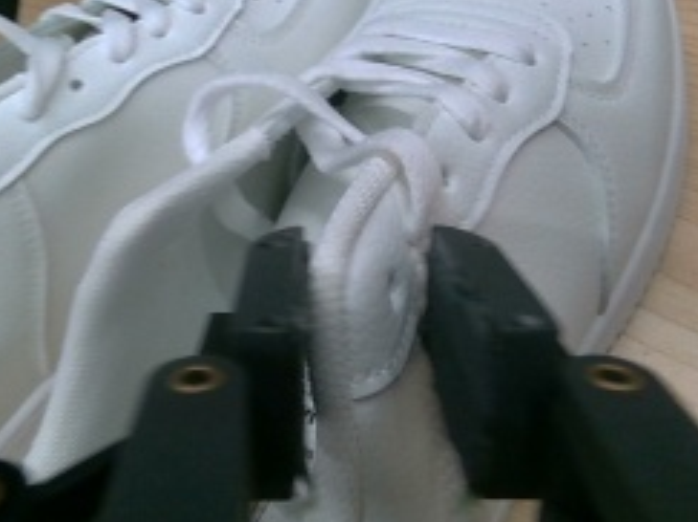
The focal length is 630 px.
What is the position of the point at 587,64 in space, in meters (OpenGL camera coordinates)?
(0.057, 0.047, -0.150)

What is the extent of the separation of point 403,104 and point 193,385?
87 mm

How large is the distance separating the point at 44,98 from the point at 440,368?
132mm

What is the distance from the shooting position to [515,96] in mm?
132

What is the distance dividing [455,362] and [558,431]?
17mm

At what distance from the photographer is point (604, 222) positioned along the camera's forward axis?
15.2 cm

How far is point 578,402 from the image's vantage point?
0.224 ft

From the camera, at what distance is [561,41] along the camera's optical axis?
0.484 ft

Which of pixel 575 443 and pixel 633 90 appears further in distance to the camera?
pixel 633 90

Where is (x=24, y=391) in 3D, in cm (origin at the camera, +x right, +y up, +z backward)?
(-9.9, -4.0, -18.6)

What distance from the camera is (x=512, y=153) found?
0.414ft

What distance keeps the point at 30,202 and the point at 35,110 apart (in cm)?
2.4

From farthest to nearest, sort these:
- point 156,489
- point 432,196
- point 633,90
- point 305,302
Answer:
point 633,90
point 432,196
point 305,302
point 156,489

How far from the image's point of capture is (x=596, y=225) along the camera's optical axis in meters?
0.149

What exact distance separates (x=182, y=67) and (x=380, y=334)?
12.7 centimetres

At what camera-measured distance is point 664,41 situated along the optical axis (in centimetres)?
16.7

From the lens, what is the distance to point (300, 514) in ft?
0.303

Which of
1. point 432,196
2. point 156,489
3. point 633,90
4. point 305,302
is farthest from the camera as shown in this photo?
point 633,90

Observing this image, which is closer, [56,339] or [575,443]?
[575,443]

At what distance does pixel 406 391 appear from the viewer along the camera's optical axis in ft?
0.314

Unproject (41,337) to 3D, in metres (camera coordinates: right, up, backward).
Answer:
(-0.091, -0.023, -0.181)

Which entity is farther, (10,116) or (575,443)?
(10,116)

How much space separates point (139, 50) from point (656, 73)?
0.468 feet
